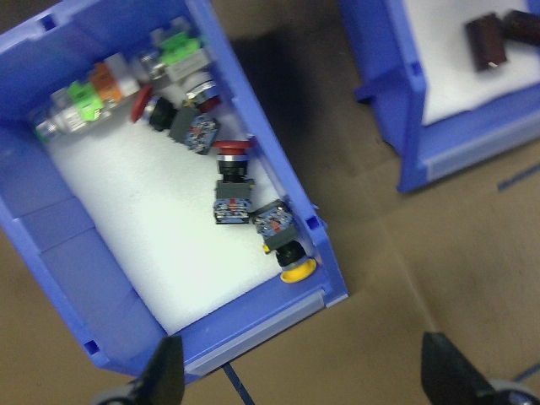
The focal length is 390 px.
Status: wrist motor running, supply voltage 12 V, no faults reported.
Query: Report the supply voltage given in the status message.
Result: 12 V
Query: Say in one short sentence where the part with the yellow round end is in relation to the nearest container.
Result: It is inside the blue bin, against one of its side walls.
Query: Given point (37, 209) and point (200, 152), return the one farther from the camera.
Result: Point (200, 152).
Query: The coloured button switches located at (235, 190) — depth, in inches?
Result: 14.5 in.
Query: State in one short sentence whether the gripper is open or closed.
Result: The gripper is open, with its two fingers wide apart.
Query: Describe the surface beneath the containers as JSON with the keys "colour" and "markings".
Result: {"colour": "brown", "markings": "dark lines"}
